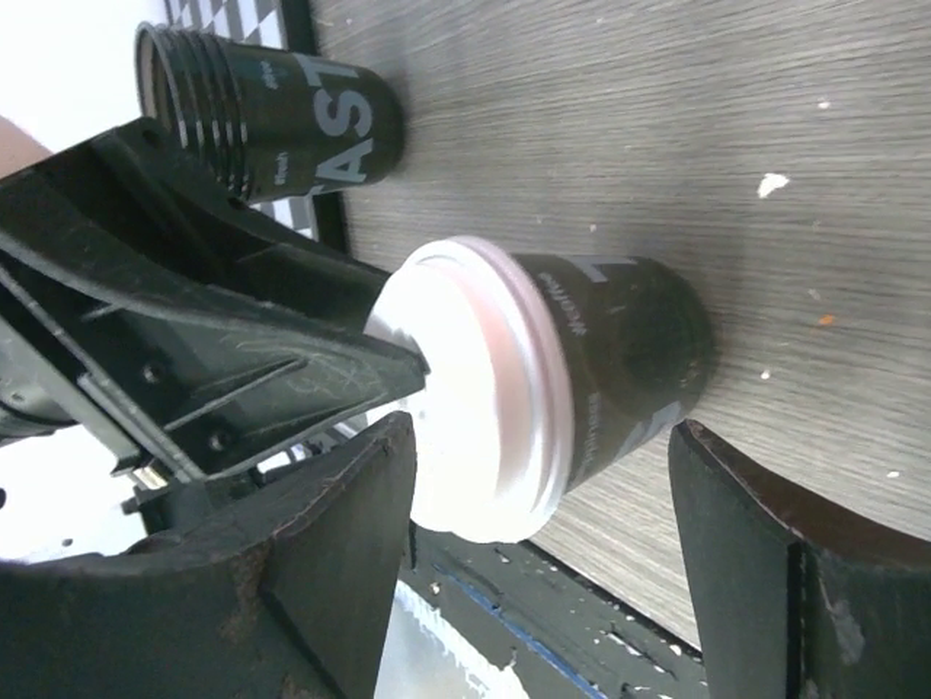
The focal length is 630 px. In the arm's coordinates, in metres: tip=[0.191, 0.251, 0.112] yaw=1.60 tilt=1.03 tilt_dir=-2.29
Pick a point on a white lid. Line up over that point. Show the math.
White lid: at (460, 309)
Going straight down, the gripper lands at: (774, 364)
Error right in the picture ≈ -0.031 m
Error up in the picture ≈ 0.026 m
Picture right, in the arm's axes = (cos(yaw), sin(yaw)) = (cos(1.60), sin(1.60)) = (-0.029, 1.000)
Picture up, in the arm's axes = (-sin(yaw), cos(yaw)) = (-1.000, -0.029)
Move = error right × picture right + error up × picture up = -0.031 × (-0.029, 1.000) + 0.026 × (-1.000, -0.029) = (-0.025, -0.032) m
Goal = tip + move = (0.191, 0.251) + (-0.025, -0.032) = (0.166, 0.219) m
Distance to move = √((-0.025)² + (-0.032)²) = 0.041 m
Already lined up (within 0.02 m)? 0.041 ≥ 0.02, so no
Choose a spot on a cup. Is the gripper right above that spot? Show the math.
Cup: at (563, 342)
Going straight down, the gripper lands at: (774, 364)
Error right in the picture ≈ -0.014 m
Error up in the picture ≈ 0.016 m
Picture right, in the arm's axes = (cos(yaw), sin(yaw)) = (cos(1.60), sin(1.60)) = (-0.029, 1.000)
Picture up, in the arm's axes = (-sin(yaw), cos(yaw)) = (-1.000, -0.029)
Move = error right × picture right + error up × picture up = -0.014 × (-0.029, 1.000) + 0.016 × (-1.000, -0.029) = (-0.016, -0.014) m
Goal = tip + move = (0.191, 0.251) + (-0.016, -0.014) = (0.175, 0.237) m
Distance to move = √((-0.016)² + (-0.014)²) = 0.021 m
Lined up (within 0.02 m)? 0.021 ≥ 0.02, so no
